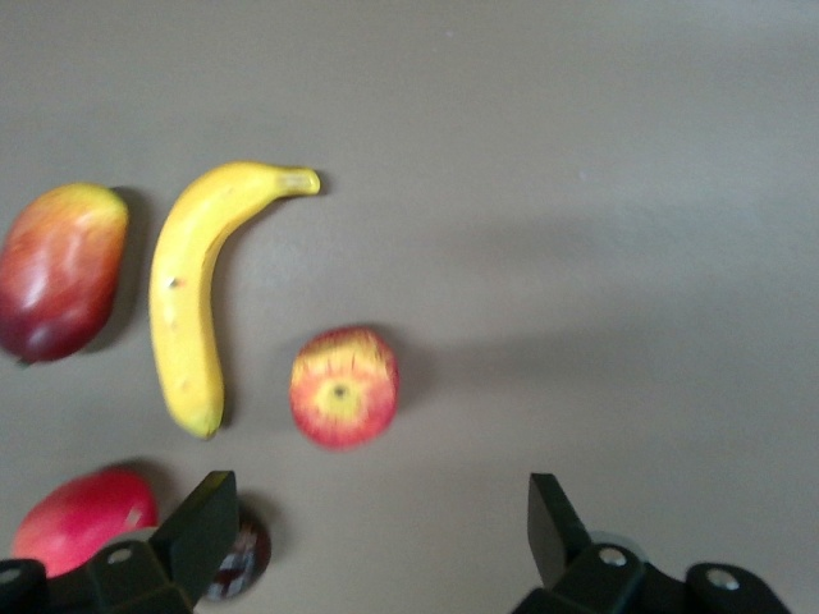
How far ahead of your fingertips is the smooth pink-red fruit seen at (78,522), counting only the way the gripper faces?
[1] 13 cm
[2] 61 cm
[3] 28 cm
[1]
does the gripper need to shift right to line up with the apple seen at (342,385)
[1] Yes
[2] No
[2]
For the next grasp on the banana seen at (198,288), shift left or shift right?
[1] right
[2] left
[2]
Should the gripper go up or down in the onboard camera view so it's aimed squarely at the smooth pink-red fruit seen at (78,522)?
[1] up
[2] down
[2]
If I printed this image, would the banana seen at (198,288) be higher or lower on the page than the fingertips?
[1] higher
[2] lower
[1]
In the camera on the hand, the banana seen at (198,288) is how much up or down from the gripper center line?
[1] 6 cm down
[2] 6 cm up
[2]
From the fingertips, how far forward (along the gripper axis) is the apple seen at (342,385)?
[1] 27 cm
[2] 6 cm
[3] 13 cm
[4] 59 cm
[3]
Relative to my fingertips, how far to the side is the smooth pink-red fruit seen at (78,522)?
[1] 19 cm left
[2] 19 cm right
[1]
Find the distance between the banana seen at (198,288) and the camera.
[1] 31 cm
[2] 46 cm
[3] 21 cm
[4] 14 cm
[1]
